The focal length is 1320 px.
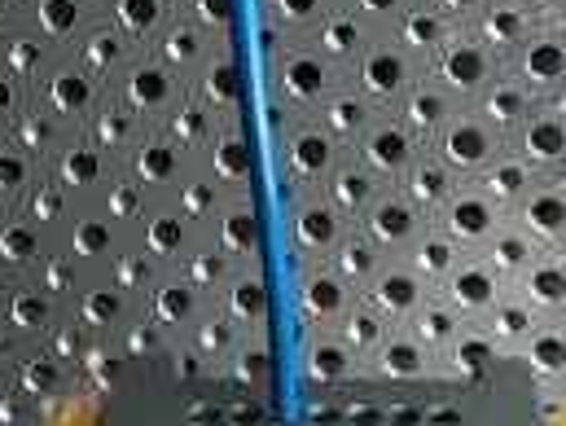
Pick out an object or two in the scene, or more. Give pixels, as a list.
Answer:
- blue cable (256, 68)

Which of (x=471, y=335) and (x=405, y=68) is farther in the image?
(x=471, y=335)

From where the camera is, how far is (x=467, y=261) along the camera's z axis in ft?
1.137

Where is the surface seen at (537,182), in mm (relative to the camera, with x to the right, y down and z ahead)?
(65, -8, 338)

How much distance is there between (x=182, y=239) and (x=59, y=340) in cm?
4.7

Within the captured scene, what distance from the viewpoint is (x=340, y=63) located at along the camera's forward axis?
1.087ft

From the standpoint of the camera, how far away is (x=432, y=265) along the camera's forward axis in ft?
1.148

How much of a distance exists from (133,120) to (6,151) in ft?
0.114

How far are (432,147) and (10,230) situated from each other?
0.114m

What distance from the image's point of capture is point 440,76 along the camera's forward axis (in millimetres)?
331

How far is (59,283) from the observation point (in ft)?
1.175

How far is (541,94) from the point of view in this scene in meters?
0.331

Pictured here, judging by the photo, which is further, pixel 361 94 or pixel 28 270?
pixel 28 270

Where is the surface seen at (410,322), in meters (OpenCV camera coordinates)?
(0.034, 0.029, 0.353)

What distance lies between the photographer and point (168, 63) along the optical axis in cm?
33.4

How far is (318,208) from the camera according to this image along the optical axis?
345 millimetres

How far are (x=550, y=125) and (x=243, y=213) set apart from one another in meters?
0.082
